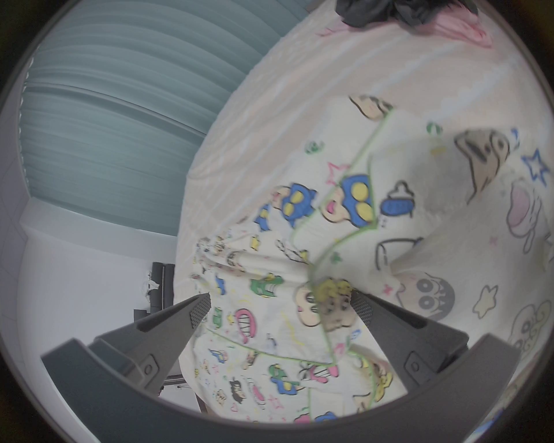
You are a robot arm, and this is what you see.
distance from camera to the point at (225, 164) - 15.4 in.
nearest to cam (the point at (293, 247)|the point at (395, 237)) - The point at (395, 237).
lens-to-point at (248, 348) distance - 6.6 in.
